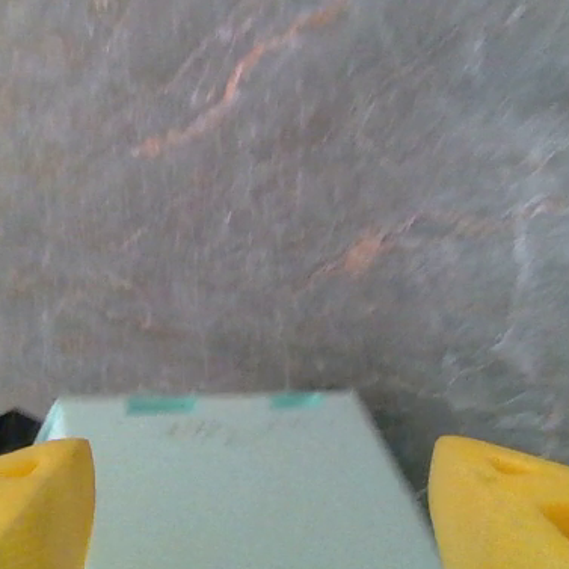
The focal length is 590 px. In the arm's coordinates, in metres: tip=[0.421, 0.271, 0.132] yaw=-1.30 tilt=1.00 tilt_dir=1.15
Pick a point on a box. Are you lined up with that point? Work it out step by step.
Box: pixel (240, 504)
Where the gripper would land if it went straight down: (565, 395)
Gap right in the image ≈ -0.040 m
Gap up in the image ≈ -0.022 m
Image right, in the arm's axes = (cos(yaw), sin(yaw)) = (cos(-1.30), sin(-1.30)) = (0.267, -0.964)
Image up, in the arm's axes = (-sin(yaw), cos(yaw)) = (0.964, 0.267)
Move = gap right × image right + gap up × image up = -0.040 × (0.267, -0.964) + (-0.022) × (0.964, 0.267) = (-0.032, 0.033) m
Goal = tip + move = (0.421, 0.271) + (-0.032, 0.033) = (0.389, 0.304) m
Distance to move = √((-0.032)² + 0.033²) = 0.046 m
Lined up (within 0.02 m)? 0.046 ≥ 0.02, so no
